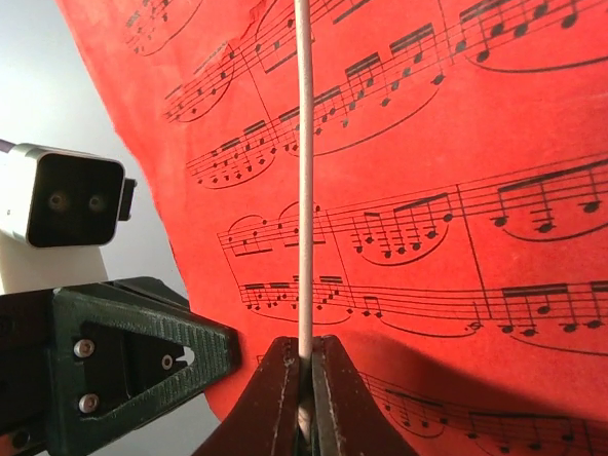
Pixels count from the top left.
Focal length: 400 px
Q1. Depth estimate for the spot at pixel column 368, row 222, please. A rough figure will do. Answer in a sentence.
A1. From the lens, the spot at pixel column 368, row 222 is about 9 centimetres away.

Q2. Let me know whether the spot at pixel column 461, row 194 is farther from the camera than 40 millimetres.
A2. yes

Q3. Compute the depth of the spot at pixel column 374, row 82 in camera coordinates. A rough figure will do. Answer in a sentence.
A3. The distance from the camera to the spot at pixel column 374, row 82 is 8 centimetres.

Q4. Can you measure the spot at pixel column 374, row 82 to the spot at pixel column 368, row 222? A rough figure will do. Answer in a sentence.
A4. From the spot at pixel column 374, row 82 to the spot at pixel column 368, row 222 it is 3 centimetres.

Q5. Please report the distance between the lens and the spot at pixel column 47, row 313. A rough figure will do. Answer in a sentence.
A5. The distance between the lens and the spot at pixel column 47, row 313 is 16 centimetres.

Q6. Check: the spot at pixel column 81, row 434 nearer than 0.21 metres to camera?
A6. yes

